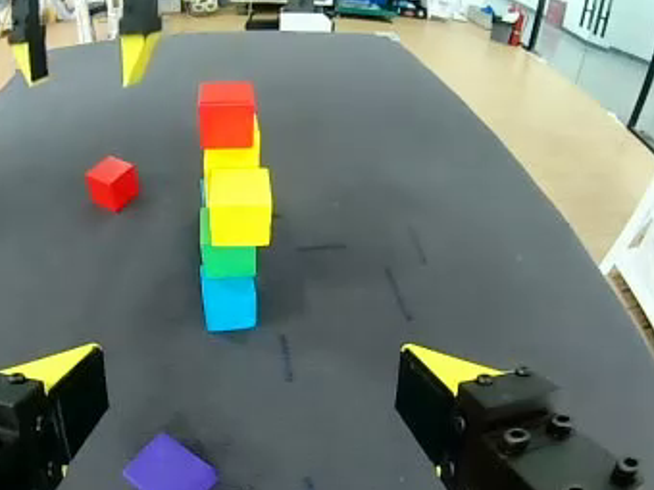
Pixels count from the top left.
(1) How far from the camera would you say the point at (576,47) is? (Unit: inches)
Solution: It's 127 inches away.
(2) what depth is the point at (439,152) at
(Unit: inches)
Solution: Roughly 16 inches from the viewpoint.
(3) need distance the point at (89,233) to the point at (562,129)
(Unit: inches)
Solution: Looks like 112 inches.
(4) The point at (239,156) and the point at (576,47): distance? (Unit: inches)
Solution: Somewhere around 175 inches.
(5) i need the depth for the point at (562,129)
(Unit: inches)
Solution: Estimated at 92 inches.
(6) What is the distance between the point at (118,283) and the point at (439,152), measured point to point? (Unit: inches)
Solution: I'd say 13 inches.
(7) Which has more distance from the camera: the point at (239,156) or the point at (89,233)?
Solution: I think the point at (89,233).
